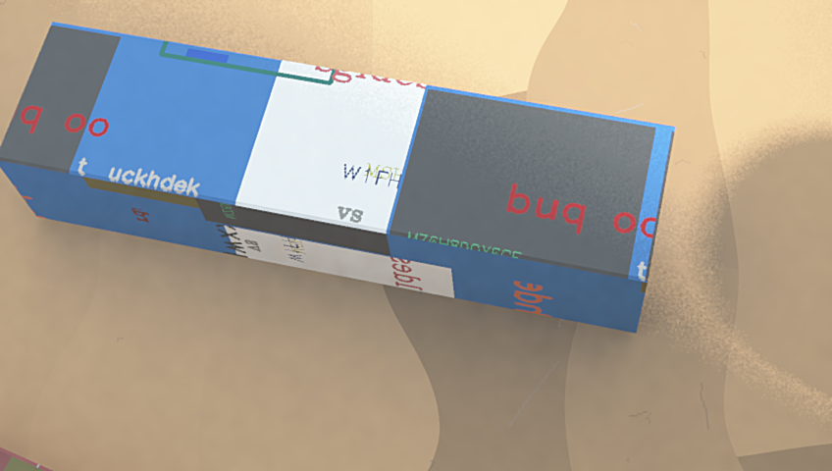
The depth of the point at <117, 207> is 37.6 cm.
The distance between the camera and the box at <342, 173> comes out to 35.6 cm.
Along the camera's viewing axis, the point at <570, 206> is 34.7 cm out.
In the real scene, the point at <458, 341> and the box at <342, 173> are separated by 5.8 cm, point to point.
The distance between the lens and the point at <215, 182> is 35.7 cm.
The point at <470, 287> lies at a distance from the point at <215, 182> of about 7.5 cm.
